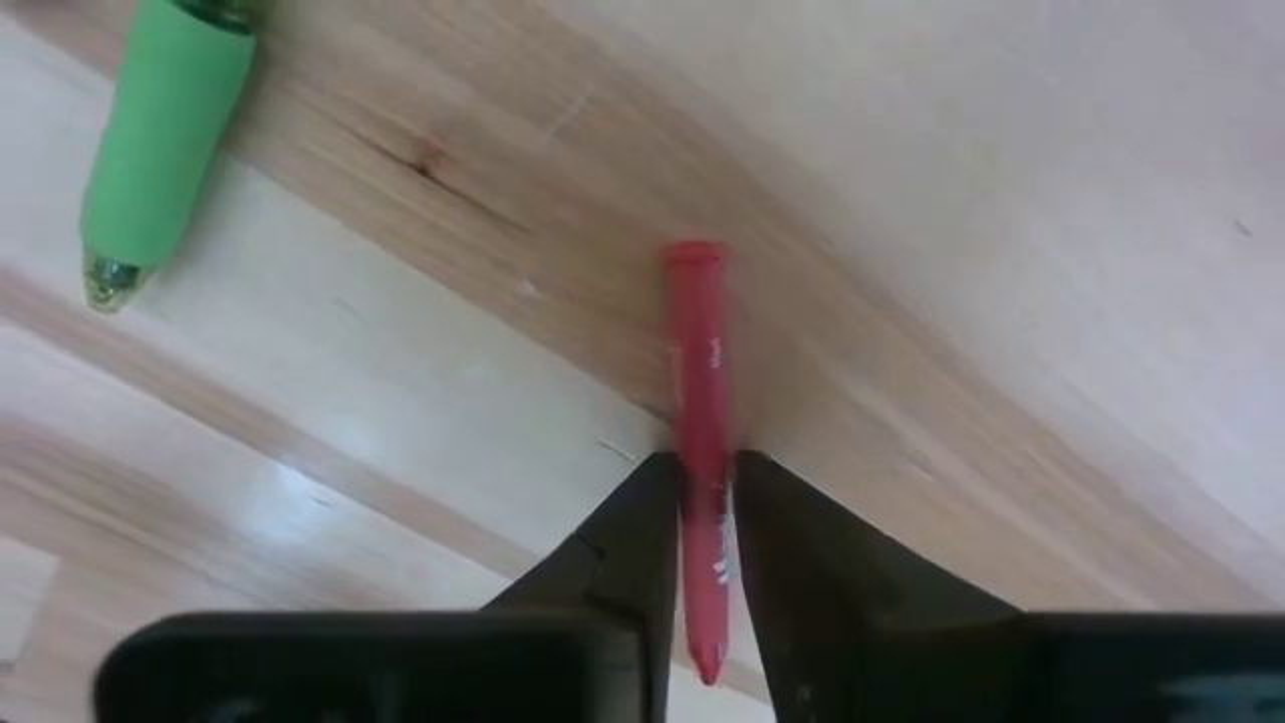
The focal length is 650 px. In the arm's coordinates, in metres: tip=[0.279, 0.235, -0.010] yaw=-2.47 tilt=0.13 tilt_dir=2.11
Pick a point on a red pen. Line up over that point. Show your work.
Red pen: at (699, 529)
Going straight down, the gripper lands at: (706, 476)
Gap right in the image ≈ -0.001 m
Gap up in the image ≈ -0.008 m
Image right, in the arm's axes = (cos(yaw), sin(yaw)) = (cos(-2.47), sin(-2.47)) = (-0.783, -0.622)
Image up, in the arm's axes = (-sin(yaw), cos(yaw)) = (0.622, -0.783)
Move = gap right · image right + gap up · image up = -0.001 · (-0.783, -0.622) + (-0.008) · (0.622, -0.783) = (-0.004, 0.007) m
New position = tip + move = (0.279, 0.235) + (-0.004, 0.007) = (0.275, 0.242) m
Distance to move = √((-0.004)² + 0.007²) = 0.008 m
Already lined up (within 0.02 m)? 0.008 < 0.02, so yes
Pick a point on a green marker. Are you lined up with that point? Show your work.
Green marker: at (173, 91)
Going straight down, the gripper lands at: (706, 476)
Gap right in the image ≈ -0.067 m
Gap up in the image ≈ 0.061 m
Image right, in the arm's axes = (cos(yaw), sin(yaw)) = (cos(-2.47), sin(-2.47)) = (-0.783, -0.622)
Image up, in the arm's axes = (-sin(yaw), cos(yaw)) = (0.622, -0.783)
Move = gap right · image right + gap up · image up = -0.067 · (-0.783, -0.622) + 0.061 · (0.622, -0.783) = (0.090, -0.006) m
New position = tip + move = (0.279, 0.235) + (0.090, -0.006) = (0.369, 0.229) m
Distance to move = √(0.090² + (-0.006)²) = 0.090 m
Lined up (within 0.02 m)? 0.090 ≥ 0.02, so no
